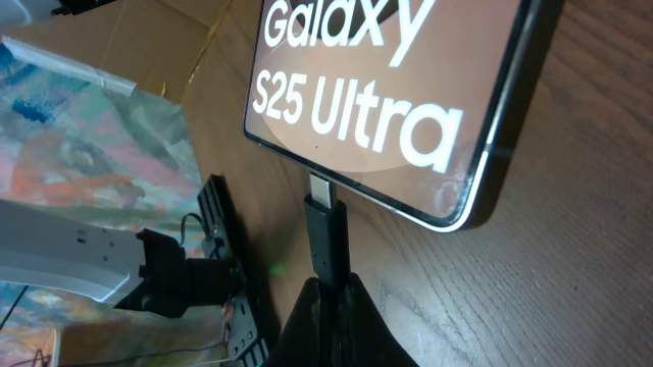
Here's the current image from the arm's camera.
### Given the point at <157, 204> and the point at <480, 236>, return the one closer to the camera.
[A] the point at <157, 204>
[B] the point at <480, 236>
[B]

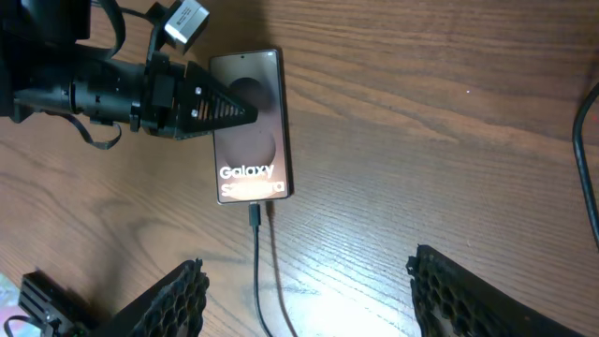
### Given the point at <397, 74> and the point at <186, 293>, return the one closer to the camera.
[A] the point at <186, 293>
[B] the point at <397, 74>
[A]

